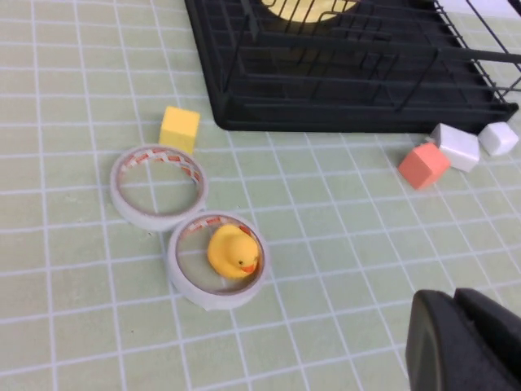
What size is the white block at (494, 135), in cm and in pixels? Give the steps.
Real size ≈ 4.7 cm
Opposite edges: (486, 126), (510, 151)
Size in the image = √((510 − 486)² + (151 − 126)²) = 35 px
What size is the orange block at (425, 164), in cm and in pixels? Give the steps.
Real size ≈ 4.8 cm
Opposite edges: (408, 180), (439, 151)
Size in the image = √((439 − 408)² + (180 − 151)²) = 42 px
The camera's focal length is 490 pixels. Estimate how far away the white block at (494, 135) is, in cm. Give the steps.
Depth = focal length × real size / size in the image = 490 × 4.7 / 35 = 65.8 cm
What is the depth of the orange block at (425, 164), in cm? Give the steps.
Depth = focal length × real size / size in the image = 490 × 4.8 / 42 = 56.0 cm
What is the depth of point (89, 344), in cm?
38.5
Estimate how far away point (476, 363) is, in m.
0.08
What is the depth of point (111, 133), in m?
0.51
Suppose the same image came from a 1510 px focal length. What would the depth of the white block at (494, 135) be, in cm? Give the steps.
Depth = focal length × real size / size in the image = 1510 × 4.7 / 35 = 202.8 cm
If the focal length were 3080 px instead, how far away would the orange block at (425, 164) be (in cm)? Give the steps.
Depth = focal length × real size / size in the image = 3080 × 4.8 / 42 = 352.0 cm
